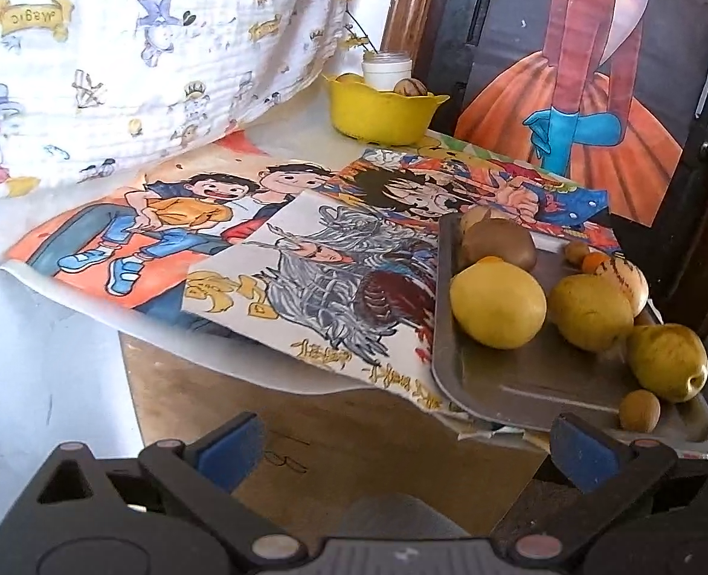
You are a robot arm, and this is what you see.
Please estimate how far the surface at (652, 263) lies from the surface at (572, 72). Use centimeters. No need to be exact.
58cm

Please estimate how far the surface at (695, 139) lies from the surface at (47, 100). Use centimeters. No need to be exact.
129cm

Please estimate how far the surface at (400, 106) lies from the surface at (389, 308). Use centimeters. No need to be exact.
49cm

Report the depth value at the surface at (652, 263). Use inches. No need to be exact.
42in

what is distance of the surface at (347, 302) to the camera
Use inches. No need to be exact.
11in

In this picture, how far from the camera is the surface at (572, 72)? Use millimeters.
901mm

